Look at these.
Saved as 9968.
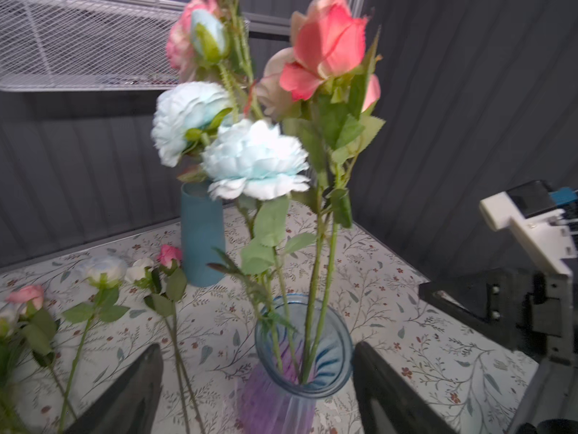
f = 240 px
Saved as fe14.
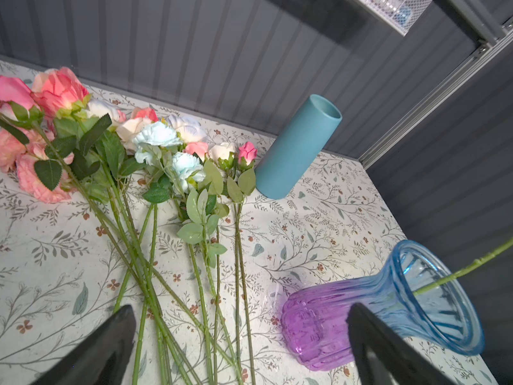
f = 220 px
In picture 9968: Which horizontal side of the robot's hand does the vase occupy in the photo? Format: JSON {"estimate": "left"}
